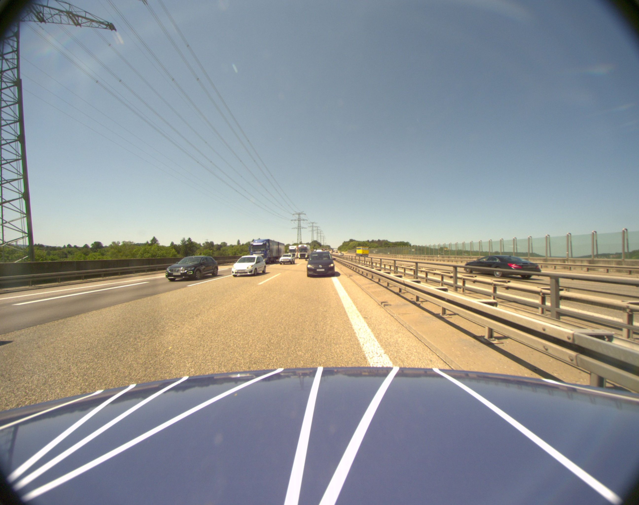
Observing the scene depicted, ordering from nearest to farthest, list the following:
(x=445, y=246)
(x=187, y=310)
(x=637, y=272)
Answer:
(x=187, y=310) → (x=637, y=272) → (x=445, y=246)

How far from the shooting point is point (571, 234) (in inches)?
848

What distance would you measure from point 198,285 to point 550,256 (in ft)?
108

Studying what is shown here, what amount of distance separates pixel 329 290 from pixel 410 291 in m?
4.76

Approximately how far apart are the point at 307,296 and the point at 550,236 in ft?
95.0

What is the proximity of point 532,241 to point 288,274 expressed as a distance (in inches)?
1103

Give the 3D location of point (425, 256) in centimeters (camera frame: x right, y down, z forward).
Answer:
(2424, 25, 5189)

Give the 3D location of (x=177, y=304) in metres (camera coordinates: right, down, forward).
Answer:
(-5.00, 1.72, 7.82)

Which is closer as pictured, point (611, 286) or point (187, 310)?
point (187, 310)

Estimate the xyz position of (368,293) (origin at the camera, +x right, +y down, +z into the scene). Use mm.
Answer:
(1790, 1425, 8431)

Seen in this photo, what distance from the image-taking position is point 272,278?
15.1 metres

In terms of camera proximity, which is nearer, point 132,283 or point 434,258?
point 132,283

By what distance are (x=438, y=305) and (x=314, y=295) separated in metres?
5.10

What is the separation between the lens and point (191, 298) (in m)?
8.80

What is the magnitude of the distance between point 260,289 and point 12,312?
311 inches

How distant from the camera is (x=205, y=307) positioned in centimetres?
719

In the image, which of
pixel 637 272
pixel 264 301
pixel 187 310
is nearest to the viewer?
pixel 187 310

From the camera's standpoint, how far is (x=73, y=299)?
9308 mm

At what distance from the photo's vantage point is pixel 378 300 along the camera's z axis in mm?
7140

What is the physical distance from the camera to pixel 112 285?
13.6 m

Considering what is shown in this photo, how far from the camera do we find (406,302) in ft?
21.9

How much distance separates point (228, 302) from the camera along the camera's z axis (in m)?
7.98

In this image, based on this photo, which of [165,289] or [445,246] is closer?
[165,289]
